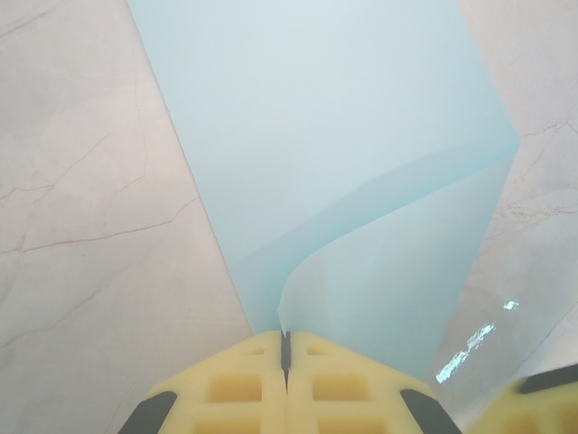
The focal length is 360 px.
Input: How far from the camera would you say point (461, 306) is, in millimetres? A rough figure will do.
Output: 122 millimeters
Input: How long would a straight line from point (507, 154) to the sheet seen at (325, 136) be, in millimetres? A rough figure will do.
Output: 78 millimeters
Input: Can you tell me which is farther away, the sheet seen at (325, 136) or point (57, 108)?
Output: The sheet seen at (325, 136)
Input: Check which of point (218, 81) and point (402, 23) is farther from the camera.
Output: Point (402, 23)
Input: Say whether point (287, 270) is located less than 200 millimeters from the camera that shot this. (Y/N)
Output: Y
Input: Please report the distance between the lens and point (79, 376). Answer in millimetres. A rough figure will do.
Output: 77 millimeters
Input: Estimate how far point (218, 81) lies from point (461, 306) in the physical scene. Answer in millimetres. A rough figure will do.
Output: 107 millimeters
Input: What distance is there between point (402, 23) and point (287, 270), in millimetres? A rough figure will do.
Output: 86 millimeters
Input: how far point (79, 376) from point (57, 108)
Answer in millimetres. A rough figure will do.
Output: 59 millimeters
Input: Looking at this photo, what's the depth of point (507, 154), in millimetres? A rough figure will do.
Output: 131 millimeters
